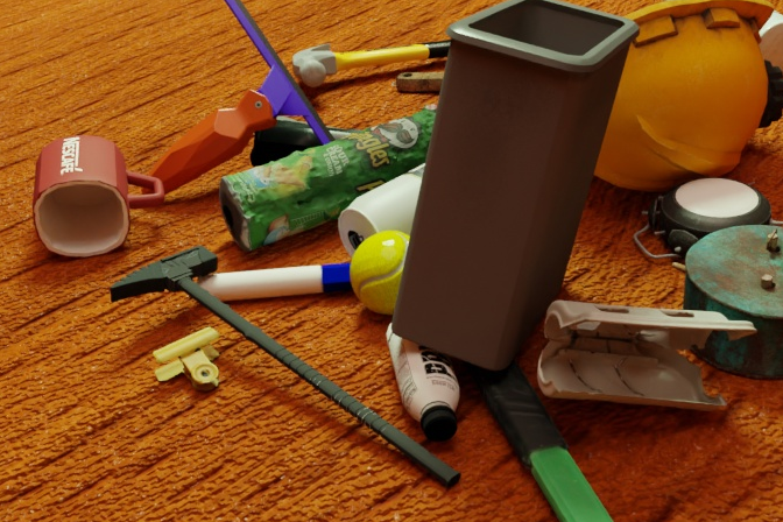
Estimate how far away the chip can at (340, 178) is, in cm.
98.0
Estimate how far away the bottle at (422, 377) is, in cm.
75.7
